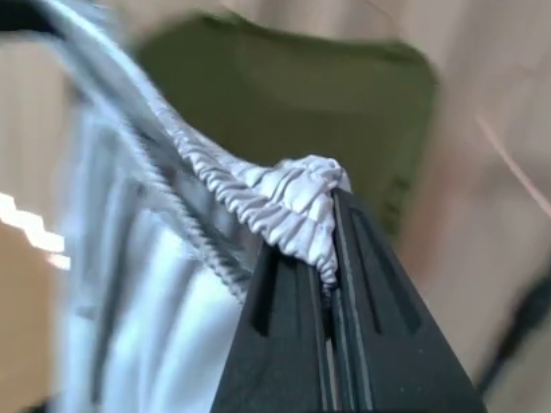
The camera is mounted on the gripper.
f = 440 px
The surface at 409,242 appears at a camera distance of 72.9 cm.
The distance between the lens and the surface at 475,221 is 65.7 cm.
Between the surface at 508,268 and the surface at 544,63, the more distant from the lens is the surface at 508,268.
The scene depth at the surface at 477,361 is 72.2 cm.
The camera is separated from the surface at 448,150 by 63.9 cm.
The segment joining the surface at 475,221 and the surface at 508,268 has a length of 8.7 cm.
